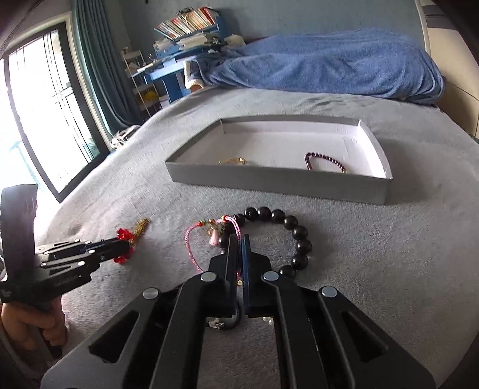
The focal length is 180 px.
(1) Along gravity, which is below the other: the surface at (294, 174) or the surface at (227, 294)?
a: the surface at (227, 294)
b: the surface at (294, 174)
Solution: b
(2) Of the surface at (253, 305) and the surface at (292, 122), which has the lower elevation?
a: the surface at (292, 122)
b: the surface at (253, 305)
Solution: a
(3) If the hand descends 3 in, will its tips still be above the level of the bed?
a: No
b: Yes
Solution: a
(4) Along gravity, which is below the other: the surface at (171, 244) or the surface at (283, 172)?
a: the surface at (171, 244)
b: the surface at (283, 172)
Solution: a
